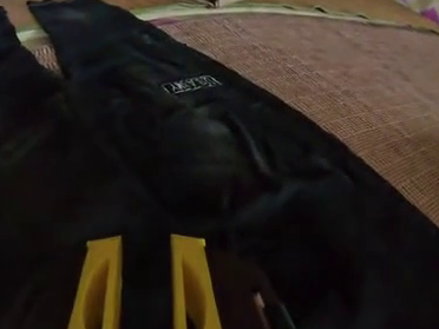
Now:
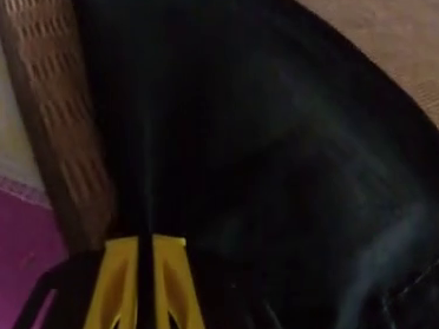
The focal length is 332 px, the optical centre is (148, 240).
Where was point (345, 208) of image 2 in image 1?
[239, 181]
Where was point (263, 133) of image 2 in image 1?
[179, 142]
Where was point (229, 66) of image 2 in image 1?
[161, 105]
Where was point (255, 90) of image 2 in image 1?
[177, 118]
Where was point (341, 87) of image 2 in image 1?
[249, 113]
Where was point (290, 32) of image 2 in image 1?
[214, 82]
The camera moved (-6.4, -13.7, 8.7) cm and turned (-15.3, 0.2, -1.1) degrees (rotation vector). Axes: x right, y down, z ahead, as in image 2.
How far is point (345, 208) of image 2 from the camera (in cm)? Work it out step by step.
In image 1: (239, 181)
Lens distortion: too large to triangulate
Depth by eye ≈ 26.1 cm
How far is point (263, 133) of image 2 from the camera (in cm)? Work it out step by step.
In image 1: (179, 142)
Lens distortion: too large to triangulate
Depth by eye ≈ 28.9 cm
